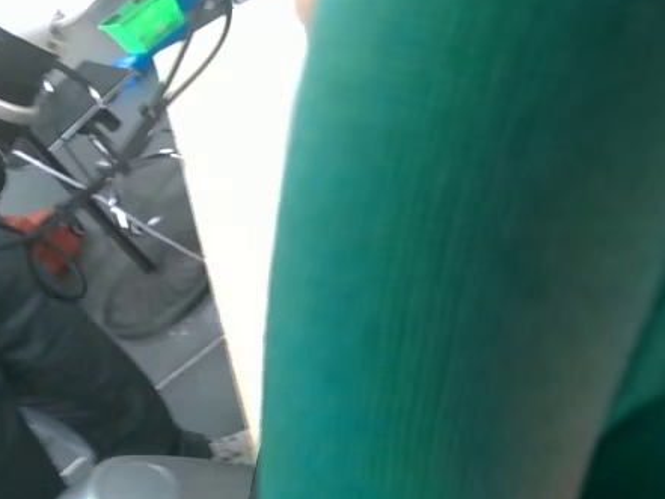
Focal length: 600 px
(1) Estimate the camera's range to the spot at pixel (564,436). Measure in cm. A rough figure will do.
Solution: That's 6 cm.
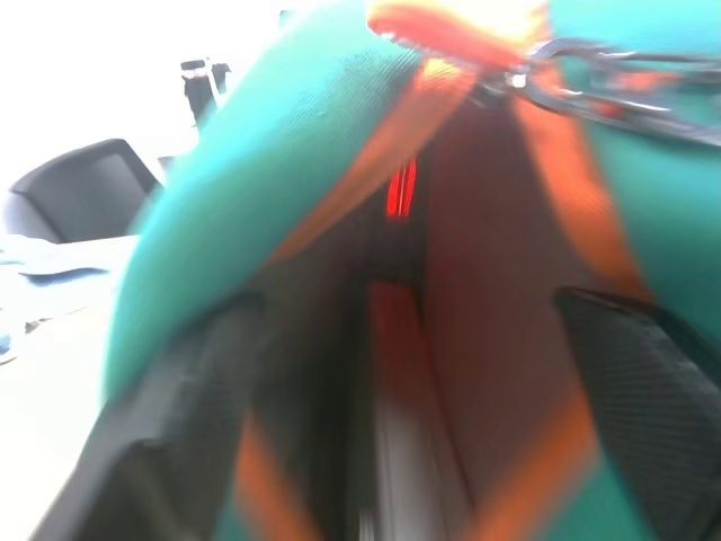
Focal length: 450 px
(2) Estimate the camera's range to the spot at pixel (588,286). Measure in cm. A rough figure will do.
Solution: That's 9 cm.
